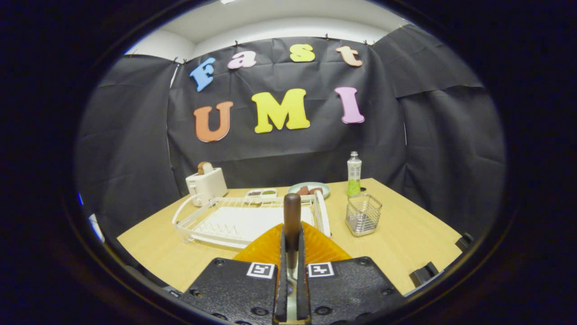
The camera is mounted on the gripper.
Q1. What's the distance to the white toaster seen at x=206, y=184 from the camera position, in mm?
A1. Around 537 millimeters

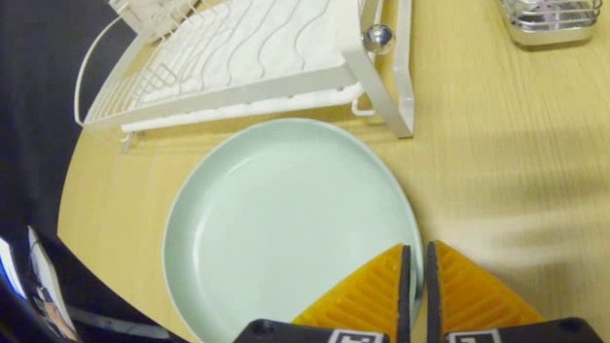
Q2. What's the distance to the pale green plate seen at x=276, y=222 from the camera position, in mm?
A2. Around 223 millimeters

